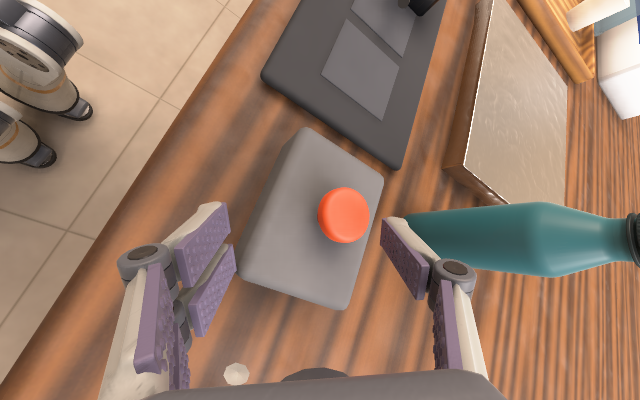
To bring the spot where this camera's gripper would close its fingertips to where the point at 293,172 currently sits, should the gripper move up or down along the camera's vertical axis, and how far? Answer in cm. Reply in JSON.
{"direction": "up", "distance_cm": 4.4}

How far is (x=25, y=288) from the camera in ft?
2.097

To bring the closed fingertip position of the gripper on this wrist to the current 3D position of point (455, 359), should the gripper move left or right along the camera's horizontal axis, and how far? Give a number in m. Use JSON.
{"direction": "right", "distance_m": 0.041}

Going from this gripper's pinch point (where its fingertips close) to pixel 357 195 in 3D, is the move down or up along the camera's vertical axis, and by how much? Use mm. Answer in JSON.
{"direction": "up", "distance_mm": 27}

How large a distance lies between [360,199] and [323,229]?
0.032 metres

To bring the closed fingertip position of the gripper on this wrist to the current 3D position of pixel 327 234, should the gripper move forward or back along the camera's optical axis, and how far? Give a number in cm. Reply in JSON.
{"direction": "forward", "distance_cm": 2.0}

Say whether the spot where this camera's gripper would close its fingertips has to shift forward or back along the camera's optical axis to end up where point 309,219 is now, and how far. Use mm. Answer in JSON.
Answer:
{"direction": "forward", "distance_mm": 40}

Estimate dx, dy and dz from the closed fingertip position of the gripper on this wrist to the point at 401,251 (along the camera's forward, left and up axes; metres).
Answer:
(-0.015, -0.046, -0.001)

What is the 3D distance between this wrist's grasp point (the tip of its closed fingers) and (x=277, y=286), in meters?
0.046

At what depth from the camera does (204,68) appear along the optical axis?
3.032 feet

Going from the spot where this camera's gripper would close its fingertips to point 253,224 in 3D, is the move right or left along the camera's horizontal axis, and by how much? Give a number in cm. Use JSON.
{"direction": "left", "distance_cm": 4.0}

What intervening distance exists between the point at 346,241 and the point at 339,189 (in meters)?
0.033

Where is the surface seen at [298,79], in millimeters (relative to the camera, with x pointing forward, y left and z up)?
(225, 20, 114)

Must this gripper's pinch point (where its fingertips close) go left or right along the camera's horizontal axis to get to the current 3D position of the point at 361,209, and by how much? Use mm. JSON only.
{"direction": "right", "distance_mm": 34}

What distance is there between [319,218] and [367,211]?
0.110 feet

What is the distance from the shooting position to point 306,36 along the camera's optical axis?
0.236 m

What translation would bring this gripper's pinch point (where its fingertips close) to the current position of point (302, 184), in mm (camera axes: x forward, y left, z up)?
(41, 6, 35)

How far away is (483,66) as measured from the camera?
0.348m

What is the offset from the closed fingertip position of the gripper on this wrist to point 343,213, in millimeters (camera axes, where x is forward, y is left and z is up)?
(20, -21, 16)

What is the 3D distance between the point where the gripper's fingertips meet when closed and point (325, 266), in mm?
49
